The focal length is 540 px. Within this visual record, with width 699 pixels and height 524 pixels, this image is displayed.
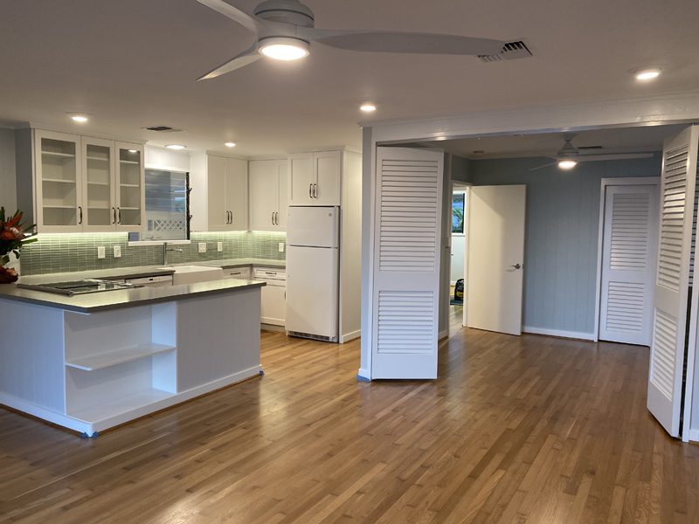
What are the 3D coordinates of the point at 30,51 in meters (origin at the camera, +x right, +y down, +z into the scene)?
(-1.66, -1.09, 2.80)

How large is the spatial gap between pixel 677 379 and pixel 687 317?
16.7 inches

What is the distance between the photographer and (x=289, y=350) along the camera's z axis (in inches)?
239

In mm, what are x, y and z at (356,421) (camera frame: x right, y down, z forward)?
(48, 1169, 3961)

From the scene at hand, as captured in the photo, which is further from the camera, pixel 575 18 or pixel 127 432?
pixel 127 432

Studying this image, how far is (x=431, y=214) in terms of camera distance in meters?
4.82

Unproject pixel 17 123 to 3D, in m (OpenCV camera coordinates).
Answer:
(-3.07, -1.28, 5.00)

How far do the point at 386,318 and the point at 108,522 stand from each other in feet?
9.41

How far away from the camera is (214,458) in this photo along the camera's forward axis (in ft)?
10.9

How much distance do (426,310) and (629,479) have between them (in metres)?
2.15

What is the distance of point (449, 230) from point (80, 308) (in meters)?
4.40

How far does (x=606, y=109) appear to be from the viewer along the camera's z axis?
384 cm

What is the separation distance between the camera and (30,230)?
5.09 metres

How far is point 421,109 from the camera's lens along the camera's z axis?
4227 millimetres

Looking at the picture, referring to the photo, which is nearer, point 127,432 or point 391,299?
point 127,432

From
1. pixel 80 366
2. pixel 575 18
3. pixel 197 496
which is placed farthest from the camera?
pixel 80 366

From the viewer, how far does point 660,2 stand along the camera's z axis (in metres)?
2.07

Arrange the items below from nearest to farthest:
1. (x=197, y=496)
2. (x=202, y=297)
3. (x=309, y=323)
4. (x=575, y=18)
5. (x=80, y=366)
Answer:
(x=575, y=18) < (x=197, y=496) < (x=80, y=366) < (x=202, y=297) < (x=309, y=323)

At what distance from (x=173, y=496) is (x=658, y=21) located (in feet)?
10.6

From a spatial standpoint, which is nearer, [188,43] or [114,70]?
[188,43]

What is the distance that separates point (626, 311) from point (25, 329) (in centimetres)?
626

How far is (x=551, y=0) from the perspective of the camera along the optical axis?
2.06 meters

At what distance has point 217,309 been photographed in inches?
180
